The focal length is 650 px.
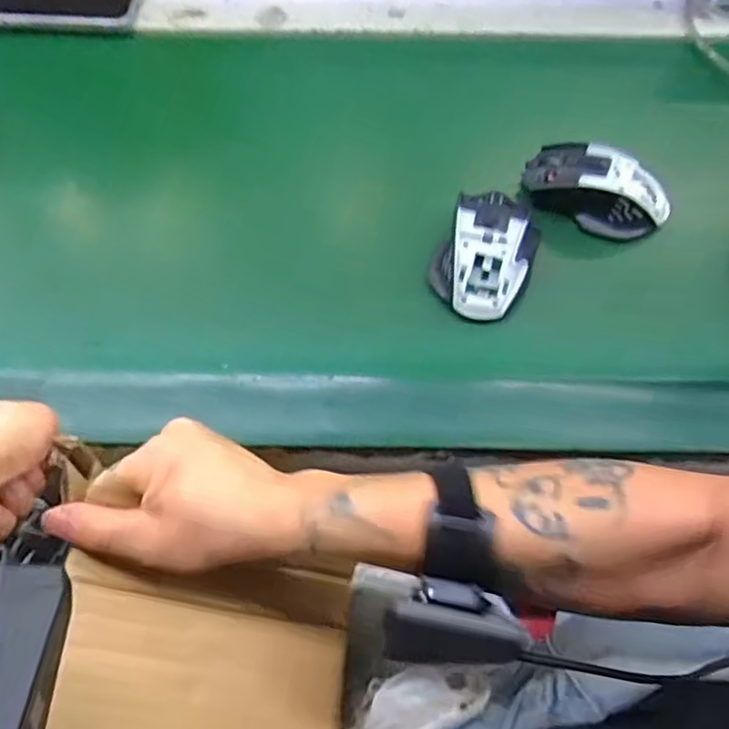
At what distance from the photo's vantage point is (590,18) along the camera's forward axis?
2.218 ft

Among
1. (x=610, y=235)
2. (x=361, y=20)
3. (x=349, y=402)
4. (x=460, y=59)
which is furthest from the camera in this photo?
(x=361, y=20)

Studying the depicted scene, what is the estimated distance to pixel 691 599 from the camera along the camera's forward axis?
1.040 feet

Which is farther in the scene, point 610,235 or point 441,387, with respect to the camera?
point 610,235

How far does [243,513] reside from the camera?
1.052 feet

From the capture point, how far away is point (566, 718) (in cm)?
40.7

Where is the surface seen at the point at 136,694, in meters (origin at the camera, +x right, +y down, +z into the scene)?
(-0.116, 0.168, 0.328)

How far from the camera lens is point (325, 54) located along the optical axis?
2.070 feet

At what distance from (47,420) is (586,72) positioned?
1.869ft

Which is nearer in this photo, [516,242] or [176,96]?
[516,242]

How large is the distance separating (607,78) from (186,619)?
1.963 feet

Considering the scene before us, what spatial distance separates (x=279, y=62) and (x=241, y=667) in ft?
1.770

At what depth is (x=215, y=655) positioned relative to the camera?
1.166 feet

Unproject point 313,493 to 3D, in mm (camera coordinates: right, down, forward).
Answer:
(-27, 68, 339)

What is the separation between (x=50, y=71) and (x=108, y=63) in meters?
0.056

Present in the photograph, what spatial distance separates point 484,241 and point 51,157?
0.425m

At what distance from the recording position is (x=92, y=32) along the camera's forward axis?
0.645 meters

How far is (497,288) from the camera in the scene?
47.8 centimetres

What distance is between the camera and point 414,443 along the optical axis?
42.4 centimetres

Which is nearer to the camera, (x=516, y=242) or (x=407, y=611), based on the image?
(x=407, y=611)

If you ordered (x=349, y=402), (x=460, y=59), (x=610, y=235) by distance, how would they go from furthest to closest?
(x=460, y=59) > (x=610, y=235) > (x=349, y=402)

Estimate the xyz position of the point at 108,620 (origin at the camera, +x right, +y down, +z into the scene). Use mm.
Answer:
(-132, 132, 334)

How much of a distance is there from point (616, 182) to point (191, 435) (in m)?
0.380
